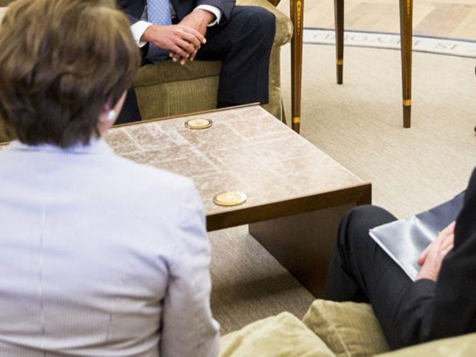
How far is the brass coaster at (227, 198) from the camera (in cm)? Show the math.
Opposite edges: (213, 199), (246, 199)
True size ≈ 8.0 cm
Size in pixels = 246 - 213 = 33 px
Focal length ≈ 1080 px
Distance = focal length · true size / size in pixels = 1080 · 8.0 / 33 = 261.8 cm
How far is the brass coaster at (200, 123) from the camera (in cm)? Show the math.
Opposite edges: (185, 123), (212, 123)
True size ≈ 7.9 cm
Size in pixels = 212 - 185 = 27 px
Distance = focal length · true size / size in pixels = 1080 · 7.9 / 27 = 316.0 cm
